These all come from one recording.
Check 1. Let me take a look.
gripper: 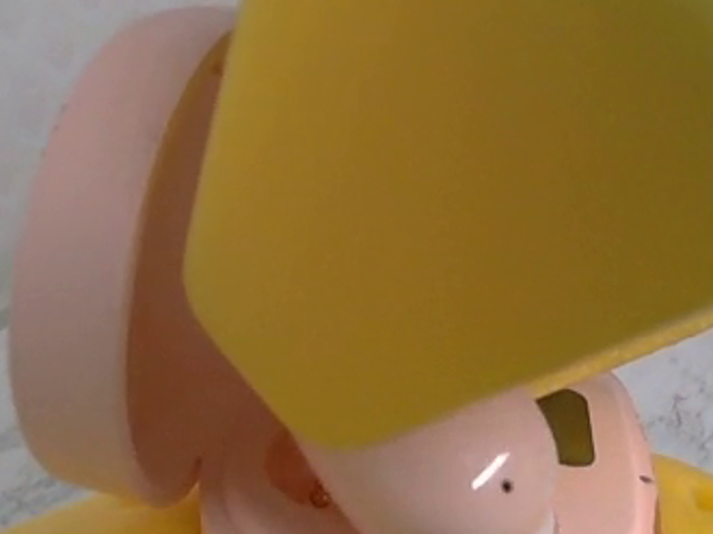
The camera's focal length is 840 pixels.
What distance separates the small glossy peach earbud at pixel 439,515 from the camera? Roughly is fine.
~54 mm
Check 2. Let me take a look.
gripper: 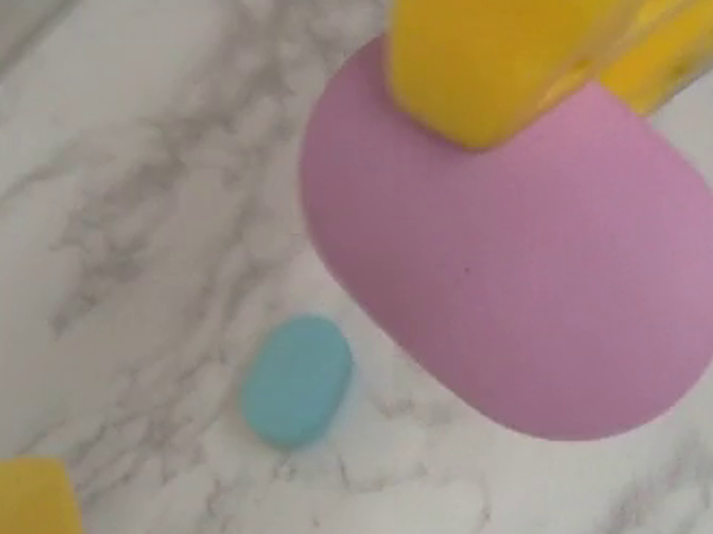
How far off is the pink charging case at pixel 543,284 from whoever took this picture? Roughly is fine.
~96 mm
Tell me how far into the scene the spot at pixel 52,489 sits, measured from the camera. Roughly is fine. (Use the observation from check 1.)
~489 mm
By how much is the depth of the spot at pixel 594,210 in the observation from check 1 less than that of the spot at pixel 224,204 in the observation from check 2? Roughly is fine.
429 mm
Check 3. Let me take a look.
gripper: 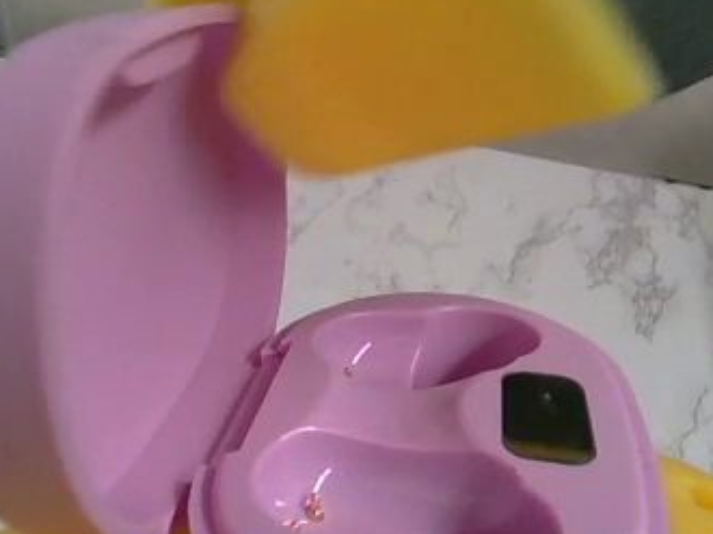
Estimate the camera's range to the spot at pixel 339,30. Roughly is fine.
~76 mm
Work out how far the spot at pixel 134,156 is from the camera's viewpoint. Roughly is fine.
~75 mm
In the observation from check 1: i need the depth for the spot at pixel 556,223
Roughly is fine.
~35 mm
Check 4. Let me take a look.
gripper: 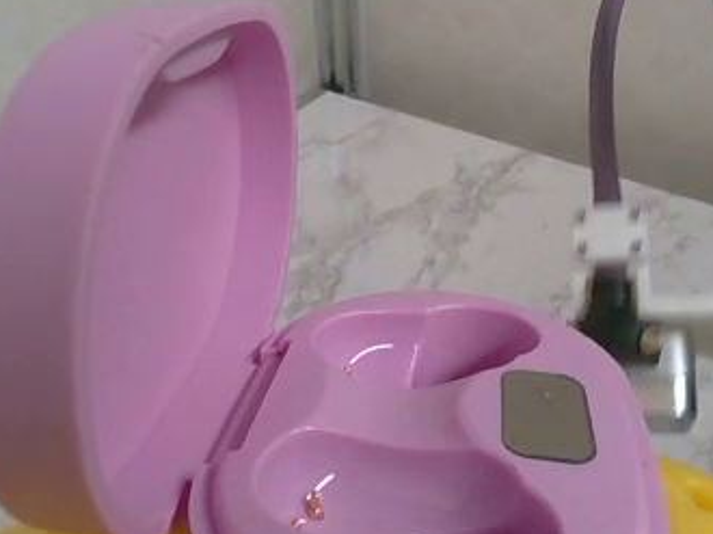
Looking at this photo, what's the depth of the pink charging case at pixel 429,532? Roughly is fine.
~70 mm
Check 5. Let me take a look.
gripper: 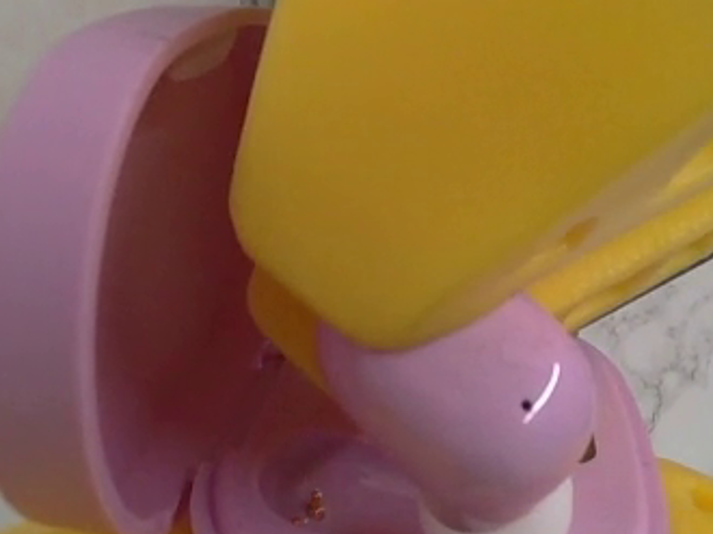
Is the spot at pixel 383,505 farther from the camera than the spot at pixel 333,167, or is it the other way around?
the spot at pixel 383,505
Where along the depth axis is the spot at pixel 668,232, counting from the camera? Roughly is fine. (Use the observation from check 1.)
~32 mm
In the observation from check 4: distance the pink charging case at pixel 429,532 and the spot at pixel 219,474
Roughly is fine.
~18 mm
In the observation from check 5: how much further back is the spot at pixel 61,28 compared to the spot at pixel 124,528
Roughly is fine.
~618 mm
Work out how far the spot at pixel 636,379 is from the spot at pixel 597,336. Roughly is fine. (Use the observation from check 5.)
~38 mm
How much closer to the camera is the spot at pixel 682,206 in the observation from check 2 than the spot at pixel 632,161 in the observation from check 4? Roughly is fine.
691 mm
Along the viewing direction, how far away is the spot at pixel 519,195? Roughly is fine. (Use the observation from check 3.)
~651 mm
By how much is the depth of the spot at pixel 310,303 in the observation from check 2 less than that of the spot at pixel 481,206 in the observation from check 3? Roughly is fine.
220 mm
